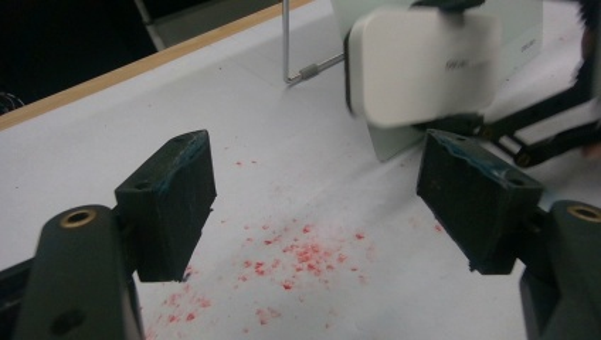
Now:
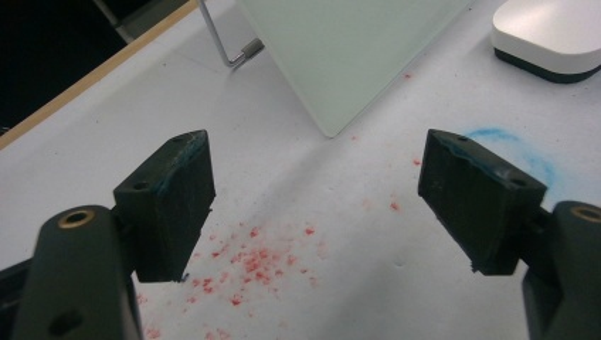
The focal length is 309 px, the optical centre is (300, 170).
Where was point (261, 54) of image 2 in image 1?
[317, 78]
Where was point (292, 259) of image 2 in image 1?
[343, 258]
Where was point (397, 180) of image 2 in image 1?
hidden
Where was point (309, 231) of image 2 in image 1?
[359, 236]
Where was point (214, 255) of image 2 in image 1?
[267, 243]
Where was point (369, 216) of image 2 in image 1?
[415, 232]
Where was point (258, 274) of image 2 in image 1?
[310, 265]
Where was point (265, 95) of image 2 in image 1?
[320, 114]
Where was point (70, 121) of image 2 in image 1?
[121, 99]
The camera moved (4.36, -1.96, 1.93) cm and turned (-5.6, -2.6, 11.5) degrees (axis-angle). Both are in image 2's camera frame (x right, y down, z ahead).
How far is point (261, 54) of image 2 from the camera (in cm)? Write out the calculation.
Match in image 1: (317, 78)
Lens distortion: small
Corrected for the turn = (317, 78) rotated by (5.6, 2.6, -11.5) degrees = (309, 41)
Disparity in x = 309 - 261 = 48 px
Pixels from centre = 309 - 300 = 9 px
Depth = (focal length * move right - pixels from centre * move ahead) / disparity = (309 * 4.36 - 9 * 1.93) / 48 = (1347.24 - 17.37) / 48 = 1329.87 / 48 = 27.7 cm
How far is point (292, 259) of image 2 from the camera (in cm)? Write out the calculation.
Match in image 1: (343, 258)
Lens distortion: small
Corrected for the turn = (343, 258) rotated by (5.6, 2.6, -11.5) degrees = (370, 215)
Disparity in x = 370 - 292 = 78 px
Pixels from centre = 370 - 300 = 70 px
Depth = (focal length * move right - pixels from centre * move ahead) / disparity = (309 * 4.36 - 70 * 1.93) / 78 = (1347.24 - 135.1) / 78 = 1212.14 / 78 = 15.5 cm
